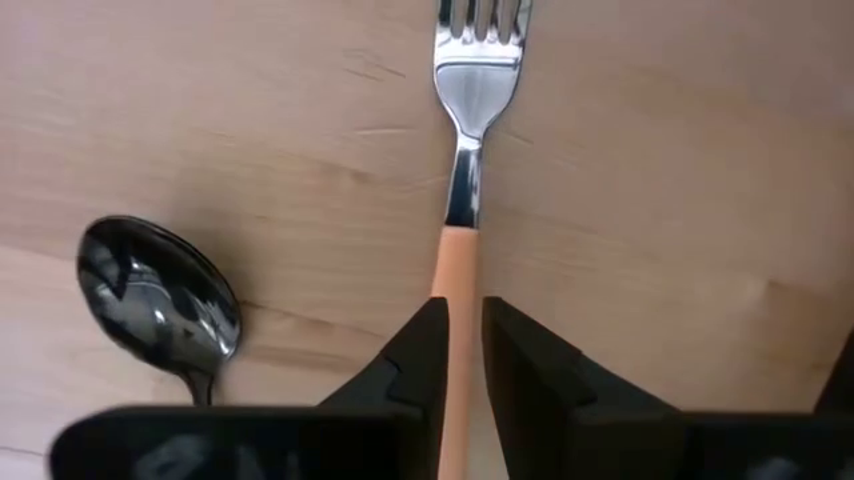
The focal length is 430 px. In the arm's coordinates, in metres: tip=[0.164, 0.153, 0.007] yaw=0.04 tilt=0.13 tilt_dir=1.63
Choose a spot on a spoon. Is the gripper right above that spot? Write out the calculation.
Spoon: at (162, 300)
Where the gripper would land: (463, 298)
Error right in the image ≈ -0.076 m
Error up in the image ≈ 0.004 m
Image right, in the arm's axes = (cos(yaw), sin(yaw)) = (cos(0.04), sin(0.04)) = (0.999, 0.040)
Image up, in the arm's axes = (-sin(yaw), cos(yaw)) = (-0.040, 0.999)
Move = error right × image right + error up × image up = -0.076 × (0.999, 0.040) + 0.004 × (-0.040, 0.999) = (-0.076, 0.001) m
New position = tip + move = (0.164, 0.153) + (-0.076, 0.001) = (0.088, 0.154) m
Distance to move = √((-0.076)² + 0.001²) = 0.076 m
Lined up (within 0.02 m)? 0.076 ≥ 0.02, so no
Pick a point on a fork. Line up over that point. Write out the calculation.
Fork: at (475, 59)
Where the gripper would land: (463, 298)
Error right in the image ≈ 0.002 m
Error up in the image ≈ 0.063 m
Image right, in the arm's axes = (cos(yaw), sin(yaw)) = (cos(0.04), sin(0.04)) = (0.999, 0.040)
Image up, in the arm's axes = (-sin(yaw), cos(yaw)) = (-0.040, 0.999)
Move = error right × image right + error up × image up = 0.002 × (0.999, 0.040) + 0.063 × (-0.040, 0.999) = (-0.001, 0.063) m
New position = tip + move = (0.164, 0.153) + (-0.001, 0.063) = (0.163, 0.216) m
Distance to move = √((-0.001)² + 0.063²) = 0.063 m
Lined up already (within 0.02 m)? 0.063 ≥ 0.02, so no
